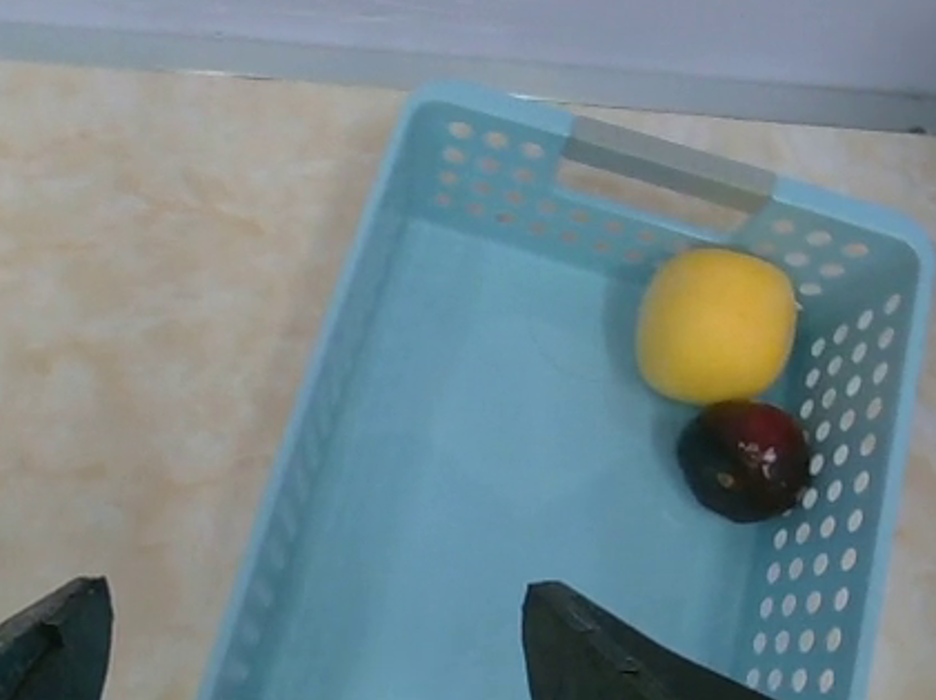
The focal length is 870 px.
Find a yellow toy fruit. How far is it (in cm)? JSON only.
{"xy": [719, 305], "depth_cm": 34.4}
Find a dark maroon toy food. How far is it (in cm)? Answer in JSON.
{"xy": [743, 454], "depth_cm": 34.3}
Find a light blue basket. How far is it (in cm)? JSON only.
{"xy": [481, 447], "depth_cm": 38.6}
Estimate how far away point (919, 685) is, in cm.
37.1
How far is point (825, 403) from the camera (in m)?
0.360
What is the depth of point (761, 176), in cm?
32.9
